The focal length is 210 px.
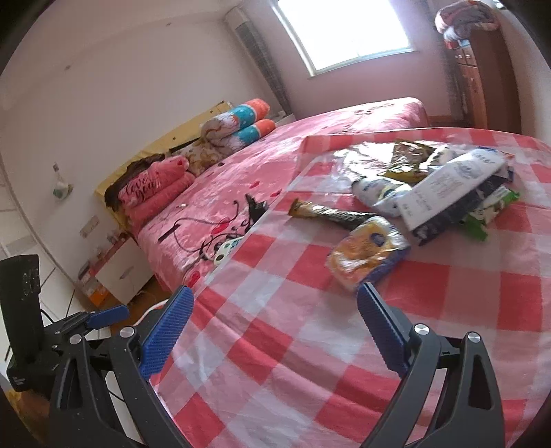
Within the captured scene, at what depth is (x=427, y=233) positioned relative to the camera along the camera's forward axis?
0.168 metres

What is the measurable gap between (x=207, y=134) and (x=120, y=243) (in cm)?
132.9

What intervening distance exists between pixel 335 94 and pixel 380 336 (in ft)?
9.410

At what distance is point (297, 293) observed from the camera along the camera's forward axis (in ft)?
0.705

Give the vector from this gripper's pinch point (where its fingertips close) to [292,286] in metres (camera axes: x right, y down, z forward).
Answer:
(0.016, 0.026, 0.096)

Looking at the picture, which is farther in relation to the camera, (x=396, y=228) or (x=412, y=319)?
(x=396, y=228)

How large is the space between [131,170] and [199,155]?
26.07 inches

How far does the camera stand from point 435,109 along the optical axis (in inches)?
61.84

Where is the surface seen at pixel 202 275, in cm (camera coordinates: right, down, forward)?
(-18.7, 11.6, 49.8)

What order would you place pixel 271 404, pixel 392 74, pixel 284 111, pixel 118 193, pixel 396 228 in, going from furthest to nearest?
pixel 284 111
pixel 392 74
pixel 118 193
pixel 396 228
pixel 271 404

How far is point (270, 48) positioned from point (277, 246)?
318.7 centimetres

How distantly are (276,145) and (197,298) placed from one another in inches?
46.49

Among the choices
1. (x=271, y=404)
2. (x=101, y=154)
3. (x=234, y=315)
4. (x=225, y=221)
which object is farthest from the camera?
(x=101, y=154)

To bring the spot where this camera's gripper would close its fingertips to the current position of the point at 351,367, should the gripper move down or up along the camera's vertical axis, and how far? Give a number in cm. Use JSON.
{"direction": "down", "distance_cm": 7.0}

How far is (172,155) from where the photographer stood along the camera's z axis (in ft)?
5.833

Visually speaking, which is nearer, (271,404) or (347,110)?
(271,404)

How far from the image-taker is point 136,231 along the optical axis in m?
1.463

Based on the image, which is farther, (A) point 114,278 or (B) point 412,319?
(A) point 114,278

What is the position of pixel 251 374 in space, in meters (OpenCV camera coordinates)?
(-0.024, 0.134, 0.160)

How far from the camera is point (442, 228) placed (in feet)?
0.529

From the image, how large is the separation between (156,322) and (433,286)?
20.0cm

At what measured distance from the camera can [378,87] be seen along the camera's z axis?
1.853 metres

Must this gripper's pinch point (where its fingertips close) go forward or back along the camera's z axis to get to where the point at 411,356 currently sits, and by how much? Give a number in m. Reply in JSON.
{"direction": "back", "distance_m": 0.074}

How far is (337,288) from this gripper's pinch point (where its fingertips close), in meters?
0.091

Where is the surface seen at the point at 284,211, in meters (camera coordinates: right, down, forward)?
(0.011, -0.028, 0.350)

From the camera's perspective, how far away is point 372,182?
262mm

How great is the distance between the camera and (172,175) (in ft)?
4.945
